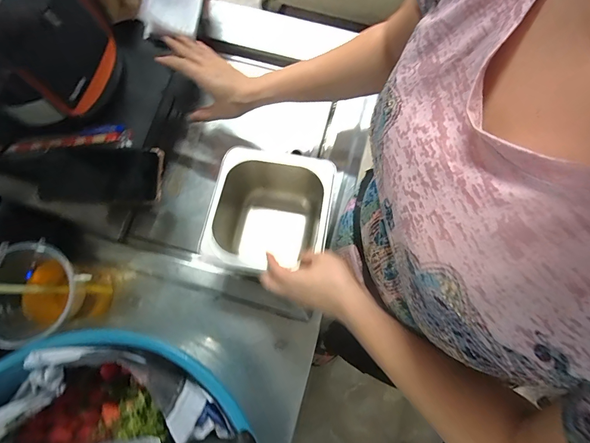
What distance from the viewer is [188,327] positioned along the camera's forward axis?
51.2 centimetres

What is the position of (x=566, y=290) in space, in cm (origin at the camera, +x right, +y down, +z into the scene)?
(12.8, 3.2, 15.8)

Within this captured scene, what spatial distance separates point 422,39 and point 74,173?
0.463 m

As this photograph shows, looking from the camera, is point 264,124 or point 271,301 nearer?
point 271,301

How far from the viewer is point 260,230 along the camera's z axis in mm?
537

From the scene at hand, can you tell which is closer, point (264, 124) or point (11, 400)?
point (11, 400)

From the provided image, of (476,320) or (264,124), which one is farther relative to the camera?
(264,124)

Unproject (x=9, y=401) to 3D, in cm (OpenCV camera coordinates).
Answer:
(-32.9, 20.7, 38.6)

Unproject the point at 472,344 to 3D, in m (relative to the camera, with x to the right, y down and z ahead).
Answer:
(0.107, 0.074, 0.203)

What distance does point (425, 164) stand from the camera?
0.761ft

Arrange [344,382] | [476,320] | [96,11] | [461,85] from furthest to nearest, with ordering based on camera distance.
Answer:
[344,382] > [96,11] > [461,85] > [476,320]

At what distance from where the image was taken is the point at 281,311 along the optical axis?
51.2cm

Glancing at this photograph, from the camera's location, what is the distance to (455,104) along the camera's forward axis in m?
0.231

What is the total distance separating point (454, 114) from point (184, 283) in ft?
1.415

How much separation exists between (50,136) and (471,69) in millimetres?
514

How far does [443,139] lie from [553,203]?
0.083 m

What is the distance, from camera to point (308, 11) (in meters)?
1.476

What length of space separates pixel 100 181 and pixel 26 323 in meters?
0.197

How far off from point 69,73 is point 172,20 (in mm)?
170

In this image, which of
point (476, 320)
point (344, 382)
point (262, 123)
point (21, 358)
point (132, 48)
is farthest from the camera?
point (344, 382)

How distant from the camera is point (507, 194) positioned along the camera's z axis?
18.6cm

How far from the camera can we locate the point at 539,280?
0.162 metres

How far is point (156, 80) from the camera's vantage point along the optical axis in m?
0.509
